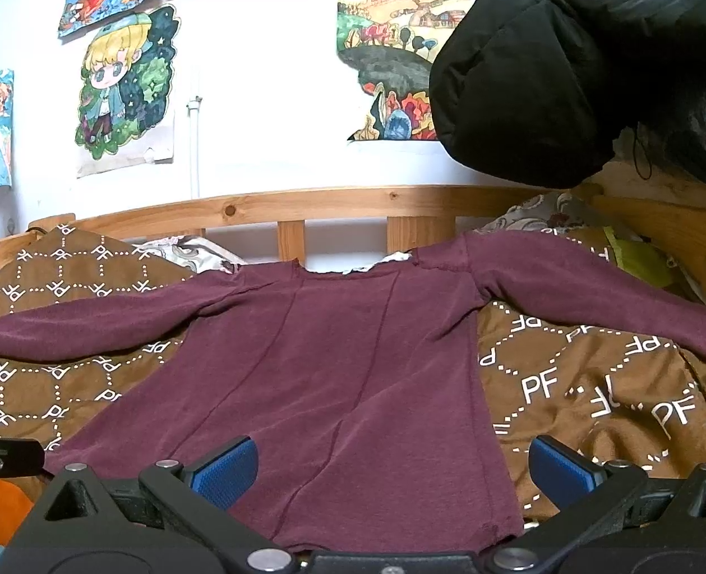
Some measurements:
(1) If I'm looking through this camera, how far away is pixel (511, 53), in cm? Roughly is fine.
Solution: 40 cm
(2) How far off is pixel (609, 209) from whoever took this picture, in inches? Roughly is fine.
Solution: 24 in
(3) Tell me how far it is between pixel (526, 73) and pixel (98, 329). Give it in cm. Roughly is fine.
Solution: 60 cm
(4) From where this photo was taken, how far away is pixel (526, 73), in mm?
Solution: 398 mm
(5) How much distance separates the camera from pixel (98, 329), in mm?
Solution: 478 mm
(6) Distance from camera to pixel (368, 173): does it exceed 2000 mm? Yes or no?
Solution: no
